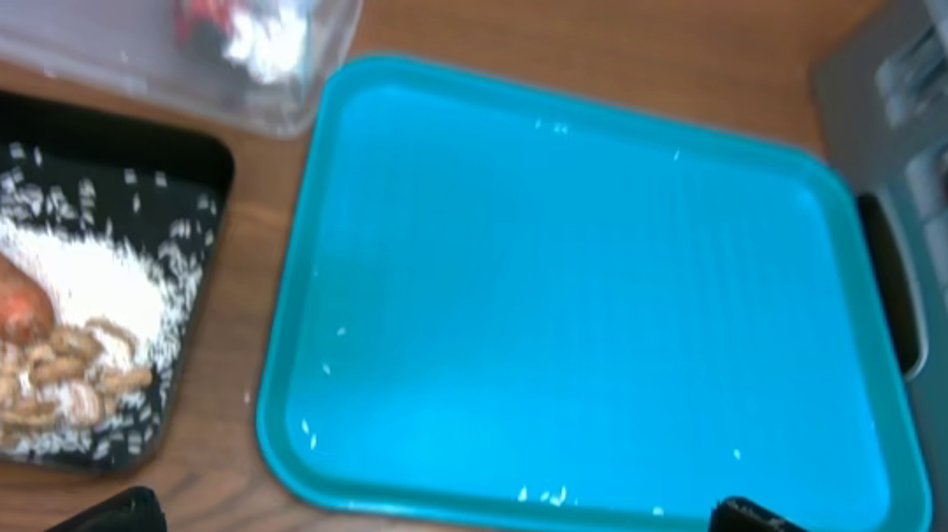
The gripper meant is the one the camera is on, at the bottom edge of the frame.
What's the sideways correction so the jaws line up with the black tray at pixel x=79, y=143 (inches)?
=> Left by 8.0in.
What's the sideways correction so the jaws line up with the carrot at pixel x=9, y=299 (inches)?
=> Left by 8.0in.
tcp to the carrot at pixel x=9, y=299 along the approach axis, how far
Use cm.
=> 17.3cm.
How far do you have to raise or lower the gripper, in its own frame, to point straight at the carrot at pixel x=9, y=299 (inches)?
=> Down by 1.5in.
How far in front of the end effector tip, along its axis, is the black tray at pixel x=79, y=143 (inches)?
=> 10.3in.
